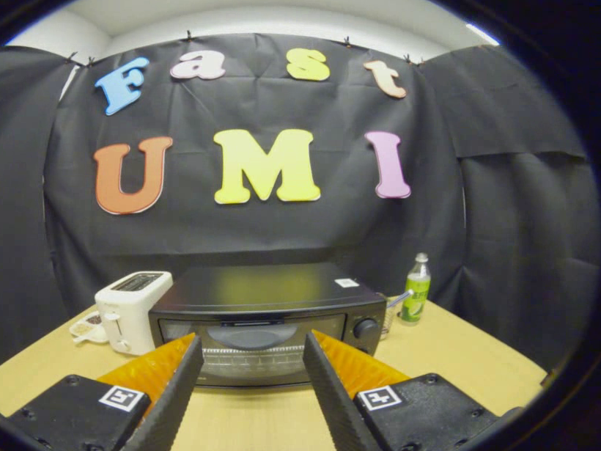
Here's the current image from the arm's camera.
Q: How far back from the lens is the spot at x=256, y=109?
A: 78.5 centimeters
Q: Estimate the distance that separates the spot at x=101, y=358 and the spot at x=355, y=136.
A: 105.6 centimeters
Q: Which one is more in the foreground, the spot at x=108, y=100 or the spot at x=101, y=358?
A: The spot at x=101, y=358
Q: How far back from the lens is the spot at x=363, y=125?
A: 85.6 centimeters
Q: How far away does the spot at x=355, y=136 sit from the point where this was shot?
A: 84.2 centimeters
